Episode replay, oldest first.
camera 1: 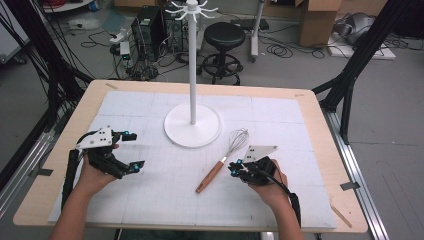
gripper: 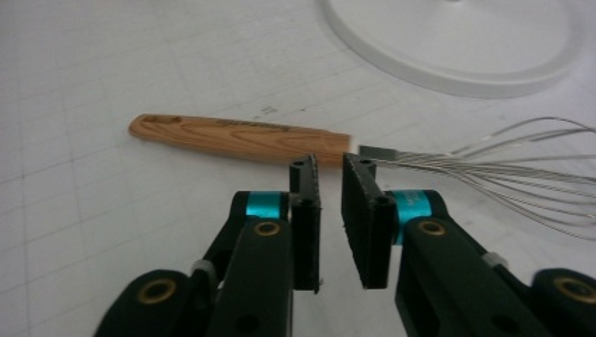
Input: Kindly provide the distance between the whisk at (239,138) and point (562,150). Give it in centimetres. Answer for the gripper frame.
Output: 19.0 cm.
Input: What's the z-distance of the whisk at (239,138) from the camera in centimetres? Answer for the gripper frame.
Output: 15.7 cm.
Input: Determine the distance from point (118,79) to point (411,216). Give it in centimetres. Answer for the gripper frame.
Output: 20.0 cm.
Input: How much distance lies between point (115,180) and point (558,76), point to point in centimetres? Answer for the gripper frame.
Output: 28.1 cm.
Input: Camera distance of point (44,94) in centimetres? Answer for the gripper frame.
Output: 18.7 cm.
